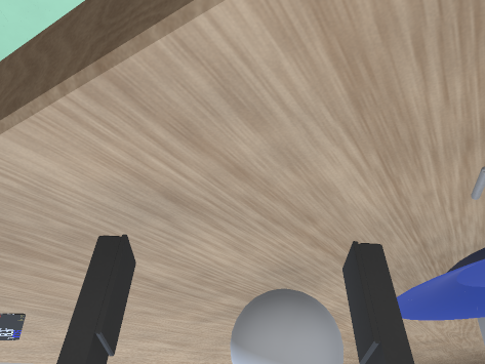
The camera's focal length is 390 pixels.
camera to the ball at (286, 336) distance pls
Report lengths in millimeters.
208 mm.

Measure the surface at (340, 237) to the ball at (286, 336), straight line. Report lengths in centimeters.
7 cm.

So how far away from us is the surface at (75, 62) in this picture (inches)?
3 in.

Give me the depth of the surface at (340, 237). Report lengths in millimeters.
180 mm.

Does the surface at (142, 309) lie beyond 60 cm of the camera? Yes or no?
No.

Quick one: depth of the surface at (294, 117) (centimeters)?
10 cm.

